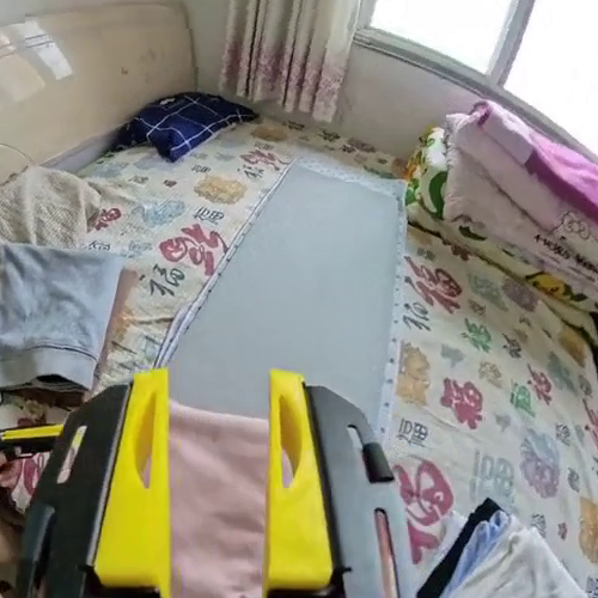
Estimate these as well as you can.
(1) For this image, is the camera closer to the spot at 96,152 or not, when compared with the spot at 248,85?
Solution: Yes
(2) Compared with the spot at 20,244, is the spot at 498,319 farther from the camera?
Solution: Yes
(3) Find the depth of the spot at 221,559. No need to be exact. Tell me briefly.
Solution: About 0.6 m.
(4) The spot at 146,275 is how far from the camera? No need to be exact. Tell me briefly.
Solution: 1.2 m.
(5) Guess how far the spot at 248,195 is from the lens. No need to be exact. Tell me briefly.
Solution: It's roughly 1.7 m from the lens.
